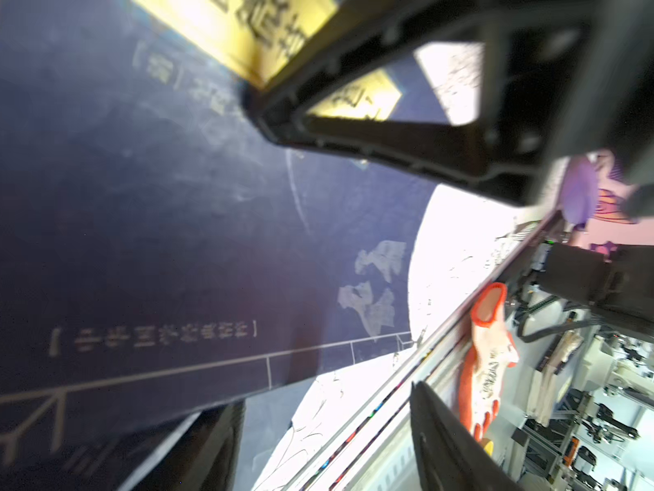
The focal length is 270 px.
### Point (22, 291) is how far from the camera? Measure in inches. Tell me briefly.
Looks like 2.4 inches.

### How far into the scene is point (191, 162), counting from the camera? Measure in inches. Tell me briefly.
About 3.0 inches.

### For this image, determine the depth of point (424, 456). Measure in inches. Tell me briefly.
Point (424, 456) sits about 3.3 inches away.

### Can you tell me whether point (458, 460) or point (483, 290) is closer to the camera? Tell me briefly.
Point (458, 460) is closer to the camera.

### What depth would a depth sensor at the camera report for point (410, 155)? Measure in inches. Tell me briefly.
3.0 inches from the camera.

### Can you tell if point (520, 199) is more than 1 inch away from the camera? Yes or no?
Yes.

